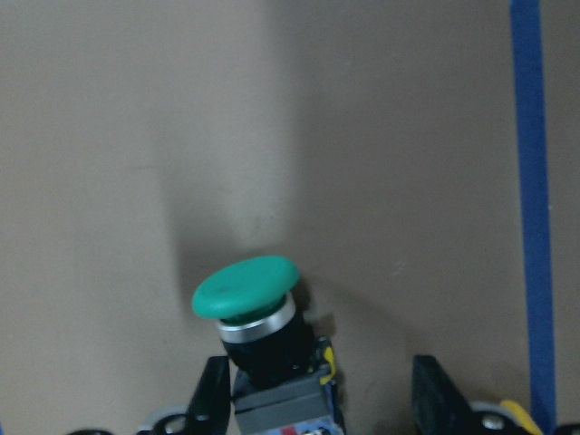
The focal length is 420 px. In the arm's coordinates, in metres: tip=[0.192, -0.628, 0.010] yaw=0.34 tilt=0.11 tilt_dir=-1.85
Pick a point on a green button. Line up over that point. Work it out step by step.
Green button: at (250, 285)
Where the gripper would land: (324, 369)
Offset right in the image ≈ -0.025 m
Offset up in the image ≈ 0.038 m
Image right, in the arm's axes = (cos(yaw), sin(yaw)) = (cos(0.34), sin(0.34)) = (0.943, 0.333)
Image up, in the arm's axes = (-sin(yaw), cos(yaw)) = (-0.333, 0.943)
Move = offset right × image right + offset up × image up = -0.025 × (0.943, 0.333) + 0.038 × (-0.333, 0.943) = (-0.036, 0.028) m
New position = tip + move = (0.192, -0.628) + (-0.036, 0.028) = (0.156, -0.600) m
Distance to move = √((-0.036)² + 0.028²) = 0.046 m
Already lined up (within 0.02 m)? 0.046 ≥ 0.02, so no
